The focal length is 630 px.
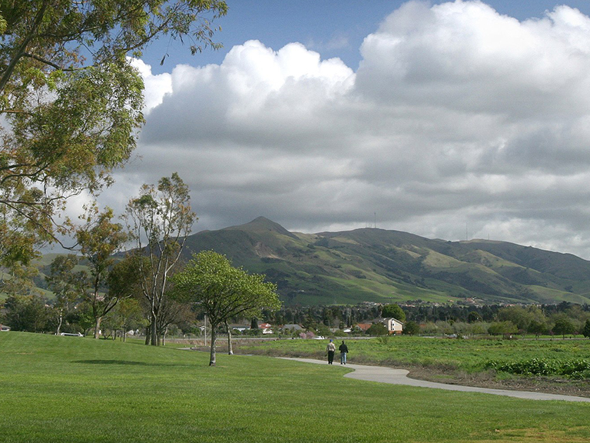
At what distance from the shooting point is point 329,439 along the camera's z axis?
435 inches

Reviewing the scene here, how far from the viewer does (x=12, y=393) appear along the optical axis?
18.5 meters

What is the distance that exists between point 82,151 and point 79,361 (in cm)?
2595

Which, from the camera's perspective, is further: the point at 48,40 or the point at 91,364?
the point at 91,364

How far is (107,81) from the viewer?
15.6 metres

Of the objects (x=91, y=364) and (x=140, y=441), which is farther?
(x=91, y=364)

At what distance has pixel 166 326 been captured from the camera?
72948 millimetres

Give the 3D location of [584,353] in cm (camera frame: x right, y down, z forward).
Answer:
(2599, 1184, 5719)

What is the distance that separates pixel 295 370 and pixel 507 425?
2287 cm

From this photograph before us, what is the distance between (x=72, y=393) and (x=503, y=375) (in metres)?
20.9

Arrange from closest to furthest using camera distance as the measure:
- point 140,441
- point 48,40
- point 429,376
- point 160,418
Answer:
point 140,441 → point 160,418 → point 48,40 → point 429,376

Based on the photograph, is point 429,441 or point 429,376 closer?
point 429,441

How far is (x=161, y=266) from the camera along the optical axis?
61.8m

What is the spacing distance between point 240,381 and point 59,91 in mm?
14916

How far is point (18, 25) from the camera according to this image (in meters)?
16.8

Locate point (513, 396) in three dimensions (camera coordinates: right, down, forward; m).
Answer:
(7.54, 6.03, 21.94)

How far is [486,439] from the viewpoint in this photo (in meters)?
11.6

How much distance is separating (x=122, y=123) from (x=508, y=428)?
11.6 m

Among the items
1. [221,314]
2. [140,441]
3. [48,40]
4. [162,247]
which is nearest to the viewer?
[140,441]

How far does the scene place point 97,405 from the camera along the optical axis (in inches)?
617

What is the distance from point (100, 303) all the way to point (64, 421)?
182ft

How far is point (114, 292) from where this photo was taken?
201 feet

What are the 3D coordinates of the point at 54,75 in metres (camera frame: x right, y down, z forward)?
(-5.60, -3.39, 14.66)
